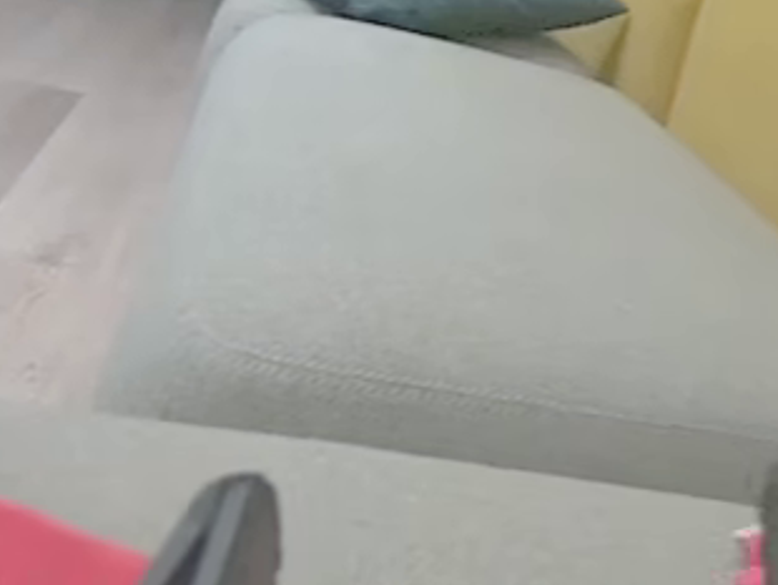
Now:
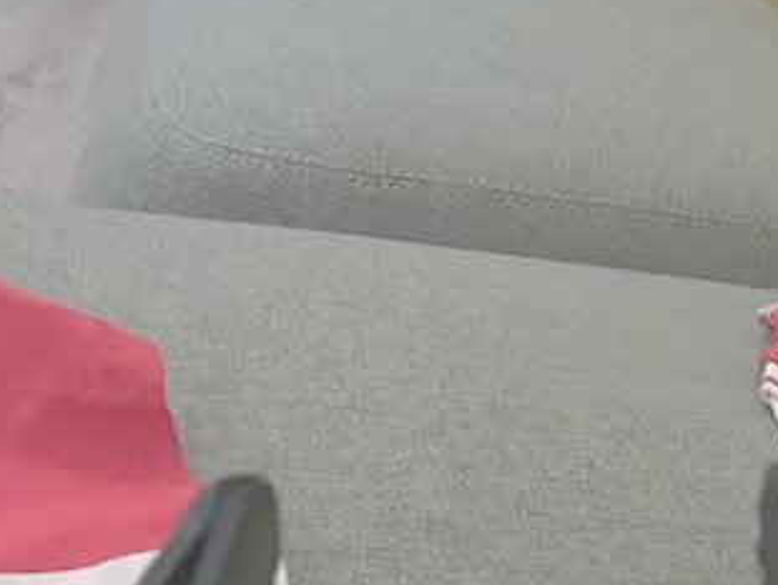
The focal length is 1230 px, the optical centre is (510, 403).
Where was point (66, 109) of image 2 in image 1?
[92, 288]
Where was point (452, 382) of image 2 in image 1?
out of view
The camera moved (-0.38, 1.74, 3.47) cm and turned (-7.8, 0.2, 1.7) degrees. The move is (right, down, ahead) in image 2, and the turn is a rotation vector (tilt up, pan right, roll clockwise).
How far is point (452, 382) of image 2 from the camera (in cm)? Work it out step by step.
Match in image 1: out of view, so can't triangulate
Depth ≈ 36.4 cm
